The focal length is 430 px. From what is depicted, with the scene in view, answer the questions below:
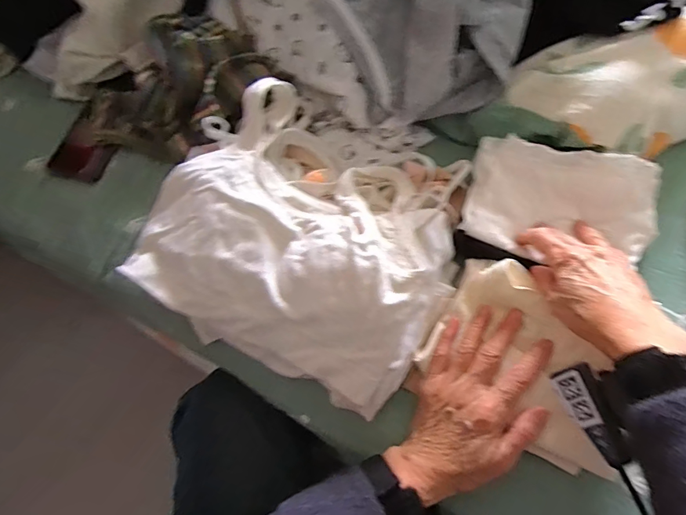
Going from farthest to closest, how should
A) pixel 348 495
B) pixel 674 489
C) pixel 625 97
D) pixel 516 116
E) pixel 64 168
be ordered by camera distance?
pixel 64 168, pixel 516 116, pixel 625 97, pixel 348 495, pixel 674 489

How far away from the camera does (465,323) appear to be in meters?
0.394

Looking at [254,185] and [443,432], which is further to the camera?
[254,185]

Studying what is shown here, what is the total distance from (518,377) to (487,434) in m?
0.052

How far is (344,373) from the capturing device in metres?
0.375

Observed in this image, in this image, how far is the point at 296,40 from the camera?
1.690ft

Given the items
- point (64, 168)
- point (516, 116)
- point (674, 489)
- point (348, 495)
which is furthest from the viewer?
point (64, 168)

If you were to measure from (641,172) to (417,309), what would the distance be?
25.6 cm

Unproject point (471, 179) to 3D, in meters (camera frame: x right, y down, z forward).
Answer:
(0.139, -0.084, 0.449)

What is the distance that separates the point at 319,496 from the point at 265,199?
0.259 metres

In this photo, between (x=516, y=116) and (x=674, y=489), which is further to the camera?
(x=516, y=116)

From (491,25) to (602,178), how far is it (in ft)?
0.611

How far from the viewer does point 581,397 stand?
11.33 inches

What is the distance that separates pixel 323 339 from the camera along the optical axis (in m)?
0.385

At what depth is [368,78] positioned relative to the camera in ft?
1.570

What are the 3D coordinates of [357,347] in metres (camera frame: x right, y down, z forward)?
(0.014, 0.076, 0.367)

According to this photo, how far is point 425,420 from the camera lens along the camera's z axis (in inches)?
14.48

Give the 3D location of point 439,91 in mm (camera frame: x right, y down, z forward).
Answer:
(103, -174, 439)

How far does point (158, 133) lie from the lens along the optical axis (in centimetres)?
54.1

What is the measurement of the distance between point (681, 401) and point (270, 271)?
31.7 centimetres

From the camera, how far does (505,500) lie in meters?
0.427

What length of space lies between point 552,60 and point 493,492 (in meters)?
0.450

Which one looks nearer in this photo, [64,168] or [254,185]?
[254,185]
